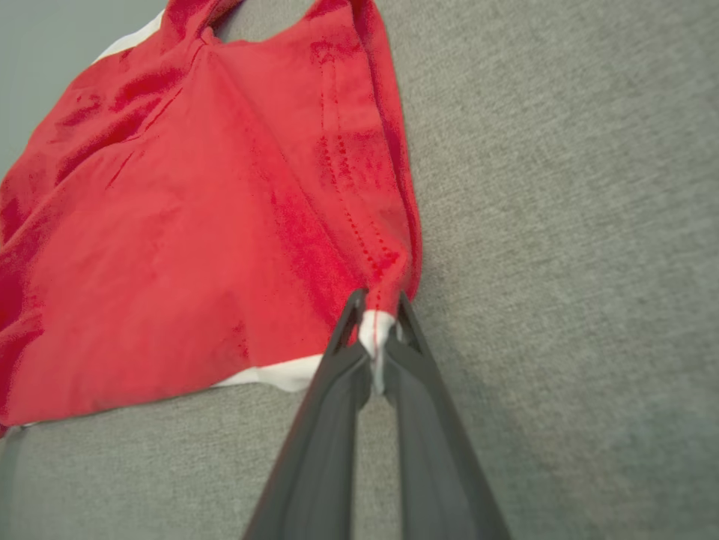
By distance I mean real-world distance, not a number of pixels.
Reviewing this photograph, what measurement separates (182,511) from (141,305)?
8.2cm

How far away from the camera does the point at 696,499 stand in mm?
66

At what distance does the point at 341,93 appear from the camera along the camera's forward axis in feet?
0.412

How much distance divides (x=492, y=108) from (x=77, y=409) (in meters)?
0.213

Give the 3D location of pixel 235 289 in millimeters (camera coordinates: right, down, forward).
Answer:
(-44, 7, 131)

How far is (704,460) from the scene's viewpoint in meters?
0.066

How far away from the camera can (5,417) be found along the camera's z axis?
0.195 metres

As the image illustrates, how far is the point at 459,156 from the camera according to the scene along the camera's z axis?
0.106 m

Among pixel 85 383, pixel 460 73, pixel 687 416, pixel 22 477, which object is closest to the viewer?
pixel 687 416

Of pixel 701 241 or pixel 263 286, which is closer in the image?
pixel 701 241

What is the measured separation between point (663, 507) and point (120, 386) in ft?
0.588

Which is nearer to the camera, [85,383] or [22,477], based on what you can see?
[85,383]

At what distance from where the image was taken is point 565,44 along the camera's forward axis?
9.8cm

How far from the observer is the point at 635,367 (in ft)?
0.244

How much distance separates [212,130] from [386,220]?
10.3 cm

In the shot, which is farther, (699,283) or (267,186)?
(267,186)

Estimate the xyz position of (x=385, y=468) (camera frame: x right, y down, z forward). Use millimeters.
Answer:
(7, 52, 96)

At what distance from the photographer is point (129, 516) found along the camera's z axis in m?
0.145

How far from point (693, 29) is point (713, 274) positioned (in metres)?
0.060

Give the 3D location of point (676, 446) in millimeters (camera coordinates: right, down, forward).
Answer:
(62, 34, 69)

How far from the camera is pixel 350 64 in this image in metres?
0.129

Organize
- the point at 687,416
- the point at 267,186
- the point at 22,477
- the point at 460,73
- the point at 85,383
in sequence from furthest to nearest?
1. the point at 22,477
2. the point at 85,383
3. the point at 267,186
4. the point at 460,73
5. the point at 687,416

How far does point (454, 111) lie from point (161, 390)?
14.5cm
